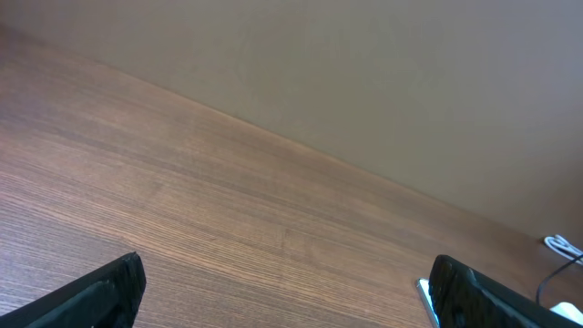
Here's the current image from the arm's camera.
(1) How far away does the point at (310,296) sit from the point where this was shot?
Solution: Somewhere near 31.5 centimeters.
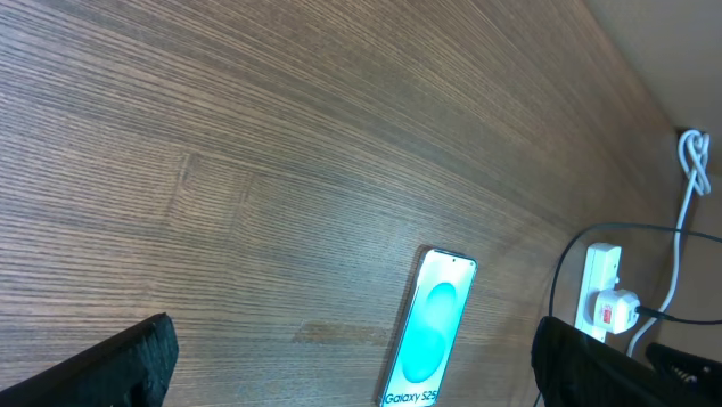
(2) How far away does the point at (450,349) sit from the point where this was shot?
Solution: Somewhere near 34.3 centimeters.
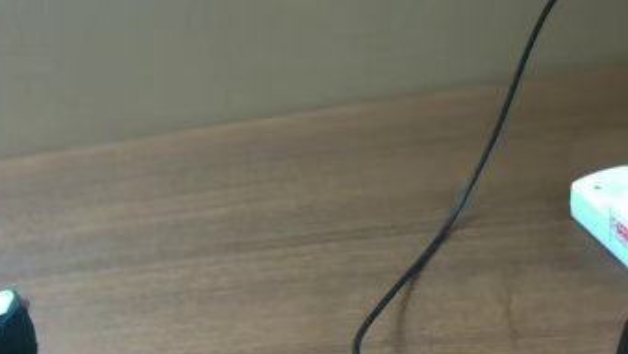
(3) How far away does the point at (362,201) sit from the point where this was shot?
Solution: Somewhere near 46.2 centimeters.
